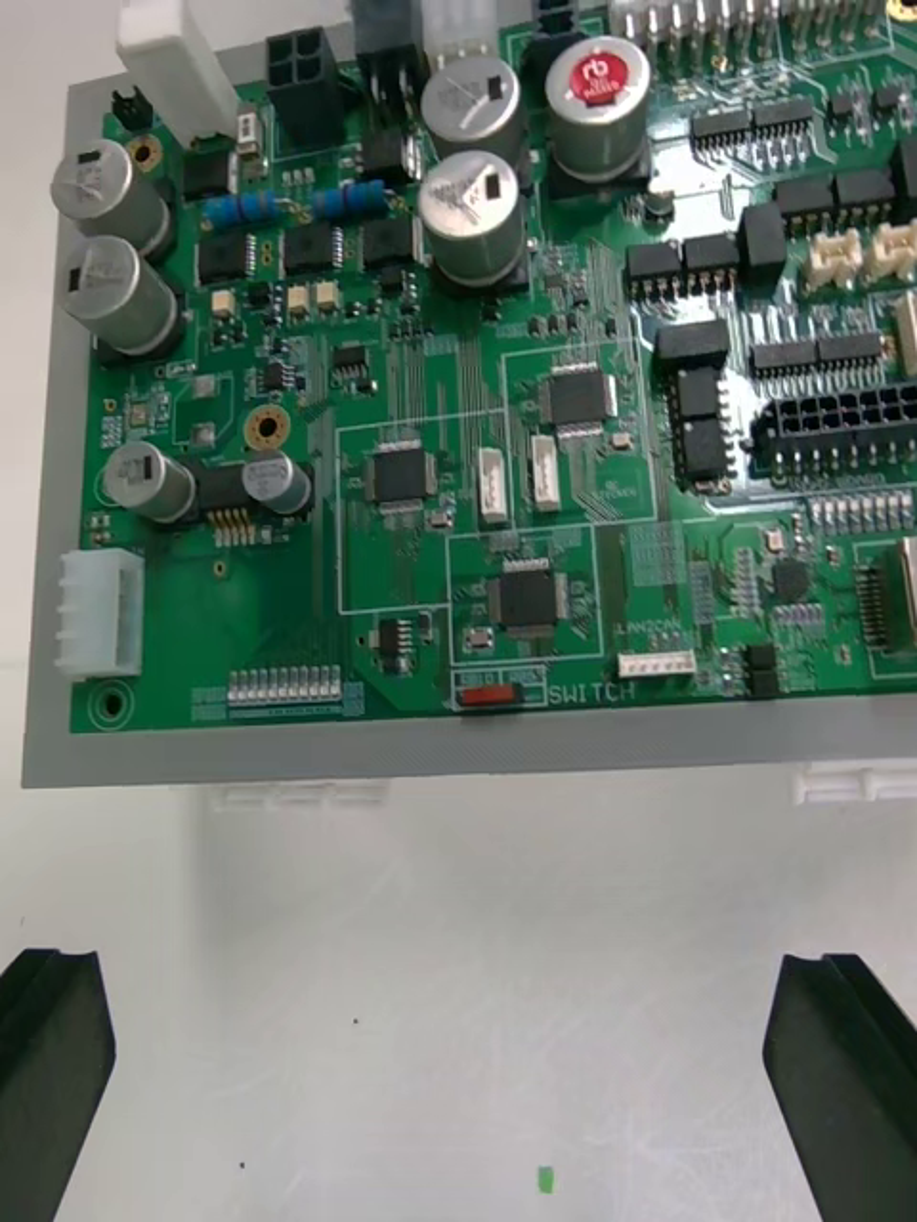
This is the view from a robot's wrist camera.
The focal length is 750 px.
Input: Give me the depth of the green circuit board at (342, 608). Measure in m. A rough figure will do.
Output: around 0.14 meters
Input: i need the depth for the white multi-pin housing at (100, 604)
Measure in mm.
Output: around 137 millimeters
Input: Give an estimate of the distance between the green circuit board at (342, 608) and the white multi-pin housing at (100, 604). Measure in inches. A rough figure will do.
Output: around 2 inches
